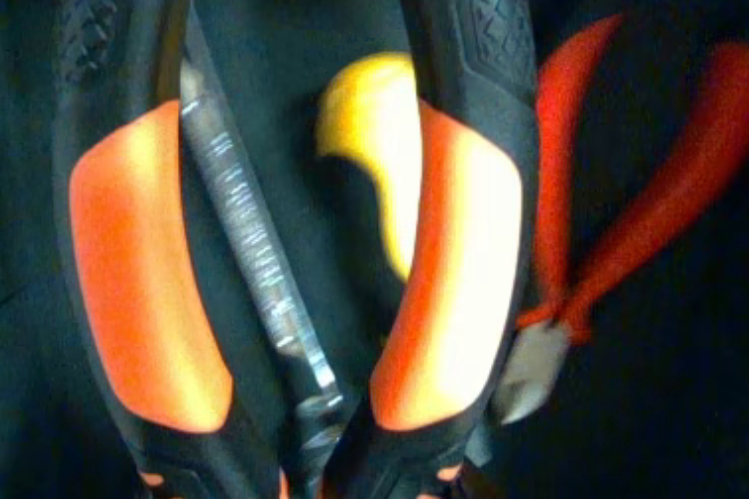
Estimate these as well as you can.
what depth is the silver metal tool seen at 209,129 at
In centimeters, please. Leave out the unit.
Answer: 15.2
